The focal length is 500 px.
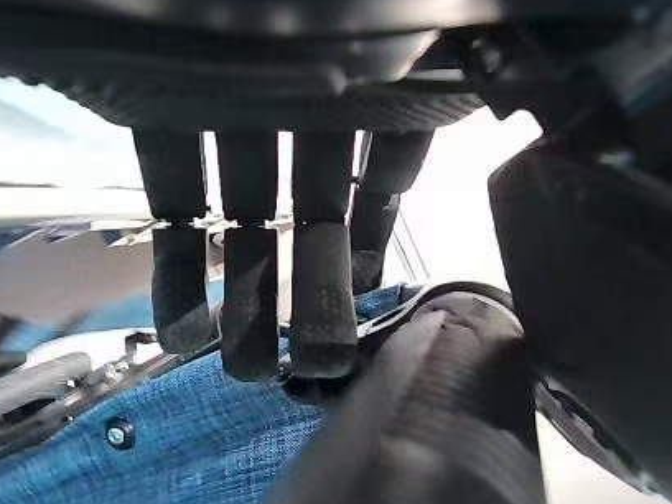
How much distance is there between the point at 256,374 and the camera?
116 millimetres

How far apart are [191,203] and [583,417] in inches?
3.94

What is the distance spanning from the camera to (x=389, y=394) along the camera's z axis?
7.8 centimetres

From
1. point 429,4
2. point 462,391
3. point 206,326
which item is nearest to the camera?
point 429,4

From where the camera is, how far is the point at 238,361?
0.117 metres

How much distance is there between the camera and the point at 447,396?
0.077 metres

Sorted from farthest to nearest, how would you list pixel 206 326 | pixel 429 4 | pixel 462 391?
pixel 206 326 → pixel 462 391 → pixel 429 4

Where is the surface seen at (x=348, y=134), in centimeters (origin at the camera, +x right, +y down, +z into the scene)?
(0.2, -2.5, 10.9)

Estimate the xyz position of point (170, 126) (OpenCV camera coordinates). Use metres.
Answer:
(-0.028, -0.021, 0.085)

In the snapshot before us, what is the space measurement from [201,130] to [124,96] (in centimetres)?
2.3

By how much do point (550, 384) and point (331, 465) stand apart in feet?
0.140

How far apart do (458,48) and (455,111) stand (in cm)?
1.9

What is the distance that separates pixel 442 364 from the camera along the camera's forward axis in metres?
0.084

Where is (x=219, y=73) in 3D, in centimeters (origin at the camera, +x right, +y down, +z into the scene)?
(-1.5, -2.2, 6.4)

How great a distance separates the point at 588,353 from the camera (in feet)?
0.242

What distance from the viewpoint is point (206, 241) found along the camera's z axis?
5.28 inches

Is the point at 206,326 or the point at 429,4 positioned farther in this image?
the point at 206,326

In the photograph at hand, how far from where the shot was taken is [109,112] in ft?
0.251

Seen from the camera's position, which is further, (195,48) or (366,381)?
(366,381)

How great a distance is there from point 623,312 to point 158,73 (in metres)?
0.066

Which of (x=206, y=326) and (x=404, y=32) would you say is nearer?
(x=404, y=32)

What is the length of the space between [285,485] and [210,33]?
58mm

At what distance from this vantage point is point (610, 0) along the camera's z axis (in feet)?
0.185
